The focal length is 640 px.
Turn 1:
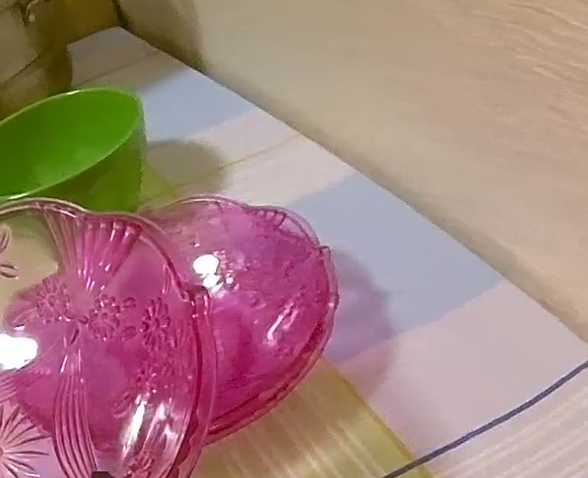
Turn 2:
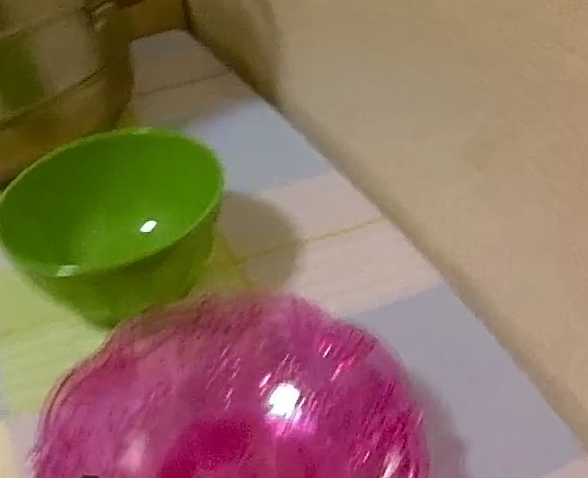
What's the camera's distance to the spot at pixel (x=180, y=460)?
321 millimeters

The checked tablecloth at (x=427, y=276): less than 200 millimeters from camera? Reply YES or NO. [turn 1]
NO

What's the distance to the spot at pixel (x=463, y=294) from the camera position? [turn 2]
434 millimeters

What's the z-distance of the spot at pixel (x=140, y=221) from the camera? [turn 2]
470 millimeters

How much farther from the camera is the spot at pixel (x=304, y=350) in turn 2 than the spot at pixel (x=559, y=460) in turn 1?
54 millimeters

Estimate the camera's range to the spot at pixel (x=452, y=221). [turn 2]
426 millimeters

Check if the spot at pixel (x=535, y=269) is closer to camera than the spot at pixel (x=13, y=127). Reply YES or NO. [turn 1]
YES

